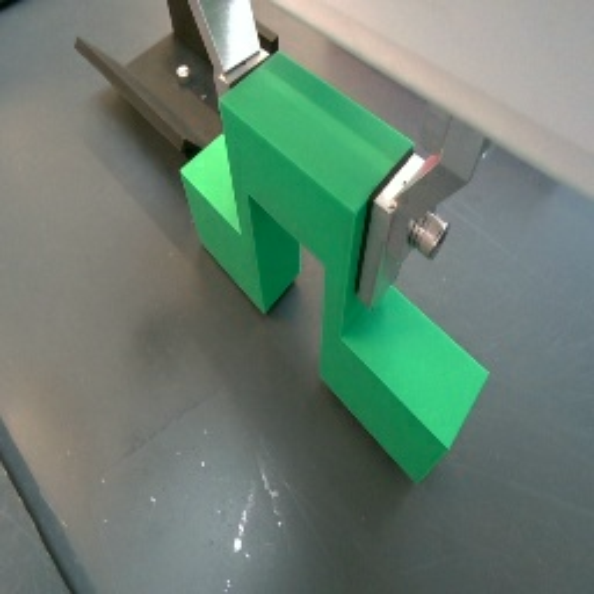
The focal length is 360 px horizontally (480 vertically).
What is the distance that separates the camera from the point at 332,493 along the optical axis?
174 millimetres

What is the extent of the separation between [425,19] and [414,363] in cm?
9.9

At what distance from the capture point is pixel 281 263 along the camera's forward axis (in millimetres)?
198

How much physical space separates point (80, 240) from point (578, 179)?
25.3cm

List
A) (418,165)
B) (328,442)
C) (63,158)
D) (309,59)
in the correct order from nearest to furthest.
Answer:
1. (418,165)
2. (328,442)
3. (63,158)
4. (309,59)

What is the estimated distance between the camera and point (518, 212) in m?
0.24

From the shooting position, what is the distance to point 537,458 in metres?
0.18

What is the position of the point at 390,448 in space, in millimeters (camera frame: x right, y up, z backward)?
(47, -53, -168)

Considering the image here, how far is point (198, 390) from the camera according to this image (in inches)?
7.64

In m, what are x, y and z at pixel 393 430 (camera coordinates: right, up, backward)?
(0.044, -0.043, -0.156)

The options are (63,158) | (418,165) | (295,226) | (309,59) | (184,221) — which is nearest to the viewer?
(418,165)

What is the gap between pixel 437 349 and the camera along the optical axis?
146mm

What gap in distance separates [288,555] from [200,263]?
13.3 centimetres

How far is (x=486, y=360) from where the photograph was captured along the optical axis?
0.657 feet

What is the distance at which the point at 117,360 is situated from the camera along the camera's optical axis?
0.20 metres

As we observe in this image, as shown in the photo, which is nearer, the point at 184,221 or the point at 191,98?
the point at 184,221

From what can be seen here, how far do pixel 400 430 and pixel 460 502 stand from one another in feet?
0.17

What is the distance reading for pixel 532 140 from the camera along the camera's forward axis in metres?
0.06

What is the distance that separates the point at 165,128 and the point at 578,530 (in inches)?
10.62

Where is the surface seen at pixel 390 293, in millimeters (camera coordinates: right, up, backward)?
(44, 1, -158)

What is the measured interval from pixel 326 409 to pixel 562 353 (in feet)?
0.45

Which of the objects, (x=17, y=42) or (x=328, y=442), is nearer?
(x=328, y=442)
